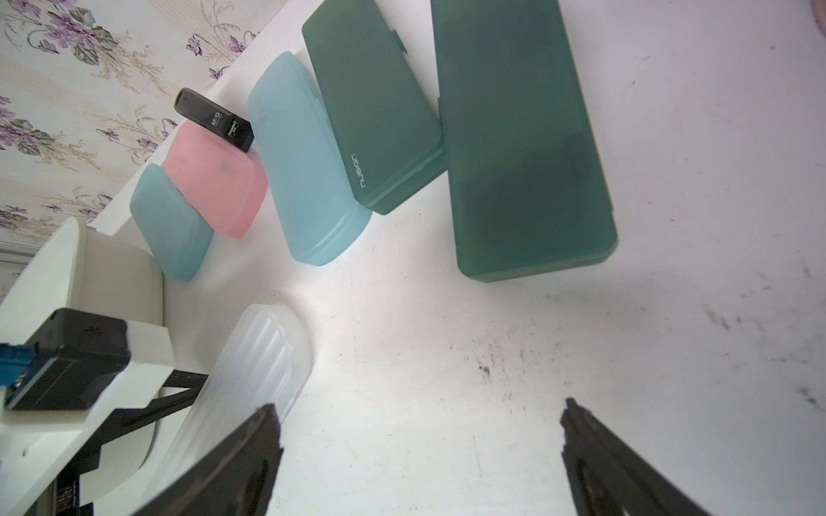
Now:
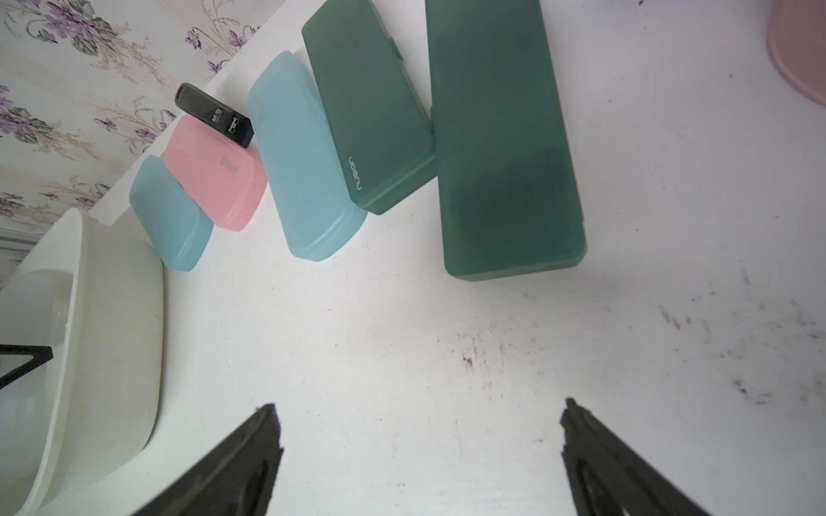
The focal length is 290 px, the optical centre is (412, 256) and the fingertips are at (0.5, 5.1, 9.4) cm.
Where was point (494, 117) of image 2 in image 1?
[507, 104]
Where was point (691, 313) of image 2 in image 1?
[742, 312]
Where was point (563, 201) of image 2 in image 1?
[588, 191]
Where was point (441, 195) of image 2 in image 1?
[452, 191]
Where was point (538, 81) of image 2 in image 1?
[556, 63]
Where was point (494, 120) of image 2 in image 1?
[508, 107]
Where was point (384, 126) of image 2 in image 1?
[389, 120]
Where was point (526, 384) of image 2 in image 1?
[551, 394]
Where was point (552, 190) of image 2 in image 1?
[575, 179]
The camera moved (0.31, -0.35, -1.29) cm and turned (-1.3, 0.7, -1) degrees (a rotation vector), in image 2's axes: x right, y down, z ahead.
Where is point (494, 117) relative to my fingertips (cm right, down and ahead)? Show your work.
In image 1: (507, 104)
Lens distortion: small
Without the rotation = (507, 104) rotated by (1.3, -0.7, 1) degrees = (507, 98)
Disparity in y = 98 - 117 = -19 px
Pixels from centre = 98 - 256 = -158 px
Depth = (focal length · move down - pixels from centre · move ahead) / disparity = (290 · (-0.35) - (-158) · (-1.29)) / (-19) = (-101.5 - 203.82) / (-19) = -305.32 / (-19) = 16.1 cm
Right of the camera ≈ 4.5 cm
Down from the camera ≈ -7.2 cm
From the fingertips = (right, down, depth) - fingertips = (4.5, -7.2, 16.1) - (0.5, 5.1, 9.4) = (4.0, -12.3, 6.7) cm
Is that point where the fingertips would close? no
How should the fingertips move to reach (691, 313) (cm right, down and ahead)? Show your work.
In image 1: (742, 312)
Lens distortion: small
Without the rotation = (742, 312) rotated by (1.3, -0.7, 1) degrees = (732, 310)
Disparity in x = 732 - 691 = 41 px
Pixels from centre = 732 - 412 = 320 px
Depth = (focal length · move right - pixels from centre · move ahead) / disparity = (290 · 0.31 - 320 · (-1.29)) / 41 = (89.9 - (-412.8)) / 41 = 502.7 / 41 = 12.3 cm
Right of the camera = (x - centre x) · depth / focal length = (691 - 412) · 12.3 / 290 = 11.8 cm
Down from the camera = (y - centre y) · depth / focal length = (313 - 256) · 12.3 / 290 = 2.4 cm
From the fingertips = (right, down, depth) - fingertips = (11.8, 2.4, 12.3) - (0.5, 5.1, 9.4) = (11.3, -2.7, 2.9) cm
Is that point where the fingertips would close? no
